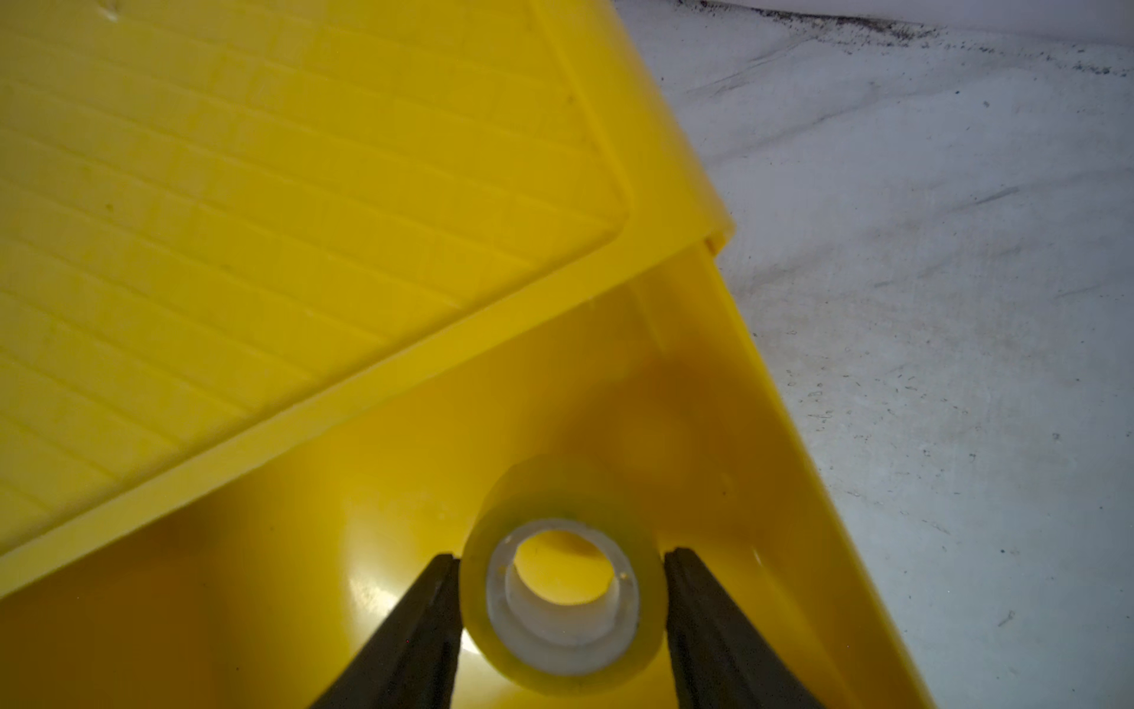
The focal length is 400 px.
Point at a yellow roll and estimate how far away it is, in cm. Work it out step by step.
Pixel: (573, 648)
Opposite edges: (460, 575), (663, 575)
Apparent span = 663 − 460 = 203 px
Real span ≈ 4.4 cm
Distance = focal length × real span / apparent span = 400 × 4.4 / 203 = 8.7 cm
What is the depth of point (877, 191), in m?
0.276
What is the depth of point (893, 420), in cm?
25.6
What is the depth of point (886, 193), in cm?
27.5
